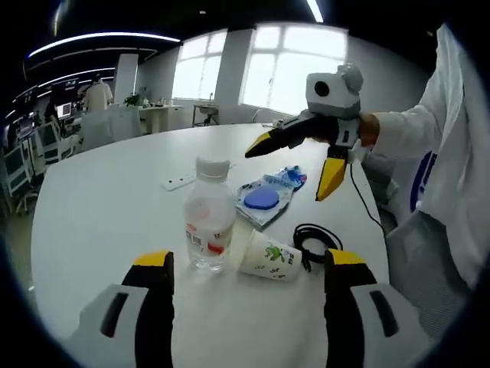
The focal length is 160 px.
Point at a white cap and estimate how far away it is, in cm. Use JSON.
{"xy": [211, 172], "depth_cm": 14.1}
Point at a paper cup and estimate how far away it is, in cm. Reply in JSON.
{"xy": [269, 258], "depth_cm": 19.8}
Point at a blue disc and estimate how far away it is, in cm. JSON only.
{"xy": [262, 198], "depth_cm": 40.1}
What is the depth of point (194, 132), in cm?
95.5
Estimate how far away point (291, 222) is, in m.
0.355
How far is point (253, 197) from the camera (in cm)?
40.4
